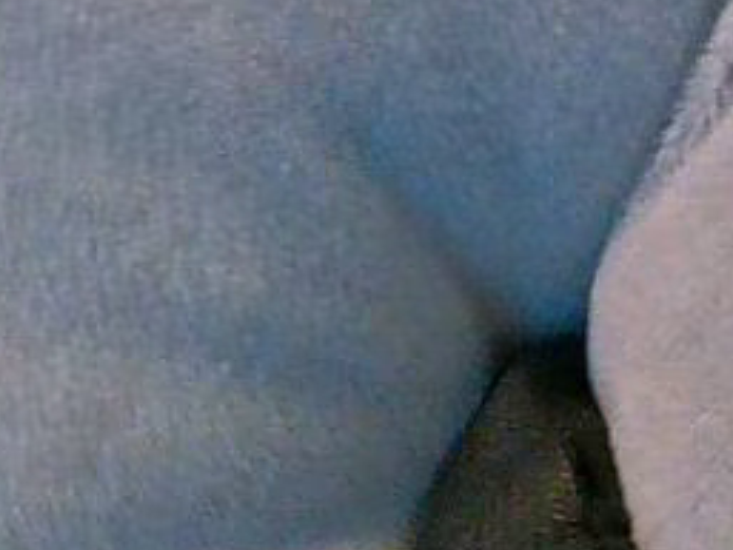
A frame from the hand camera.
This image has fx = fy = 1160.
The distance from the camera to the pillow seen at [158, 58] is 2.9 inches.
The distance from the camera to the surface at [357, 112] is 3.0 inches.
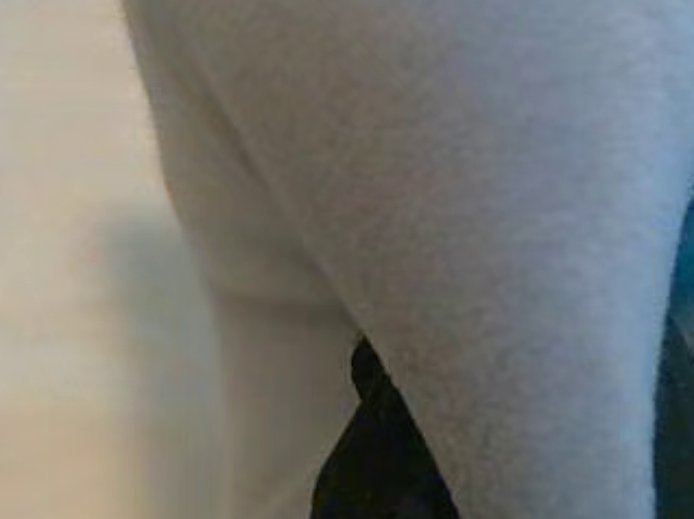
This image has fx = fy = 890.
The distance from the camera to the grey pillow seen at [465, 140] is 2.4 inches.
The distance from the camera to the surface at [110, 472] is 13.6 inches.
